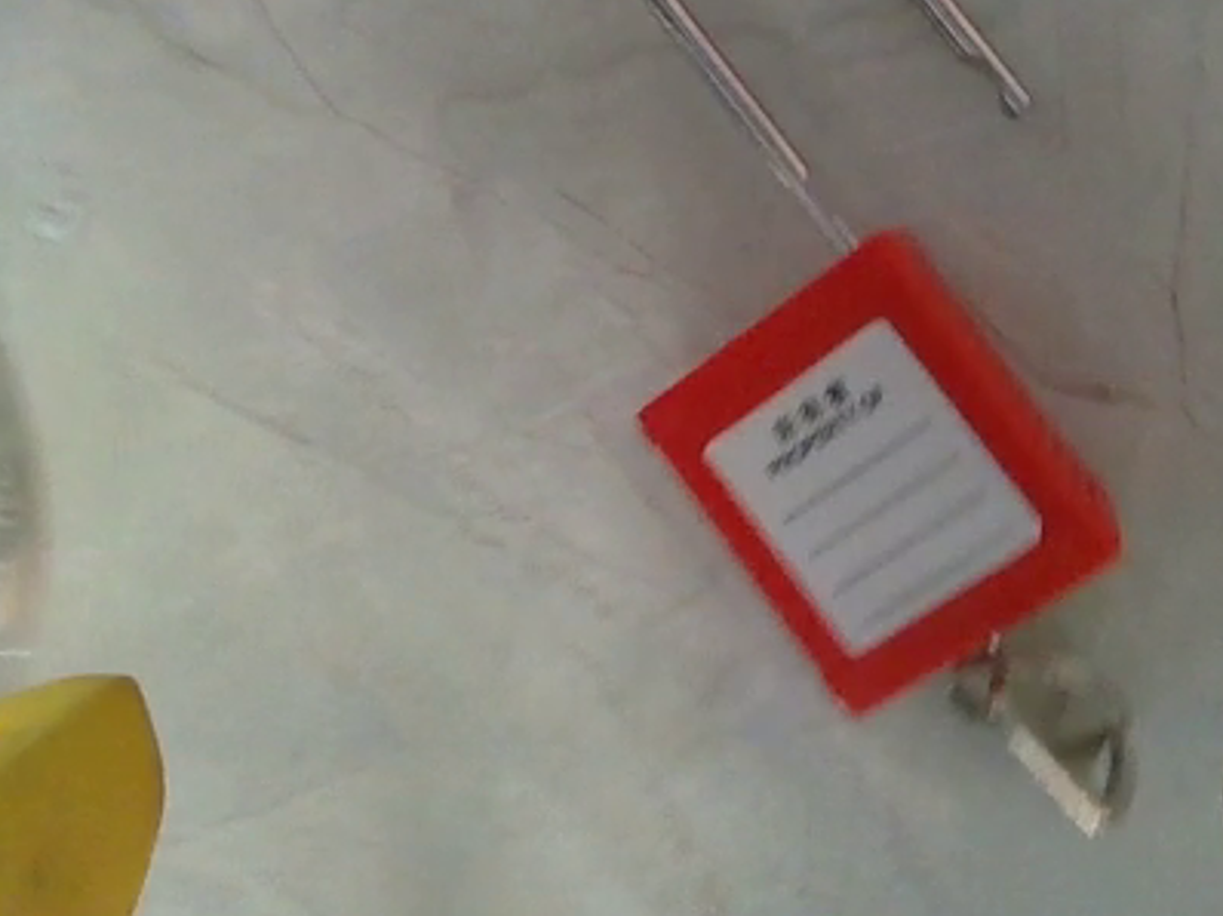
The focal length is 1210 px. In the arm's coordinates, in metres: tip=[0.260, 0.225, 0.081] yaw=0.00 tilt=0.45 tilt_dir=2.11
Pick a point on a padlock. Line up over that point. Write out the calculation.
Padlock: pixel (874, 462)
Going straight down, the gripper lands at: (796, 546)
Error right in the picture ≈ 0.009 m
Error up in the picture ≈ 0.011 m
Picture right, in the arm's axes = (cos(yaw), sin(yaw)) = (cos(0.00), sin(0.00)) = (1.000, 0.000)
Picture up, in the arm's axes = (-sin(yaw), cos(yaw)) = (0.000, 1.000)
Move = error right · picture right + error up · picture up = 0.009 · (1.000, 0.000) + 0.011 · (0.000, 1.000) = (0.009, 0.011) m
New position = tip + move = (0.260, 0.225) + (0.009, 0.011) = (0.269, 0.236) m
Distance to move = √(0.009² + 0.011²) = 0.014 m
Lined up before moving (within 0.02 m)? 0.014 < 0.02, so yes
